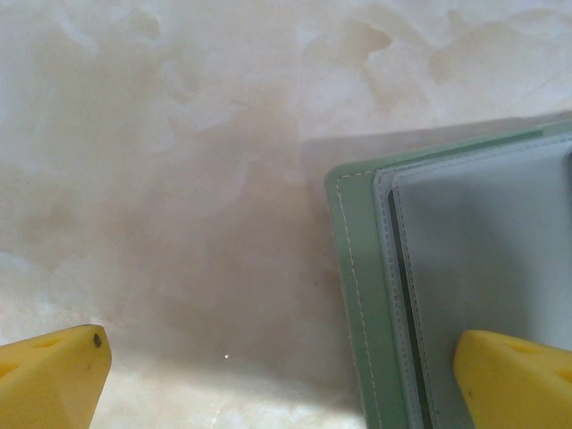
the card holder at (357, 295) offset above or below gripper aim (wrist camera) - Up by 0.7cm
the card holder at (357, 295) offset from gripper (L/R) - Right by 2.1cm
the card holder at (357, 295) offset from the jaw tips along pointing direction - 1.2cm
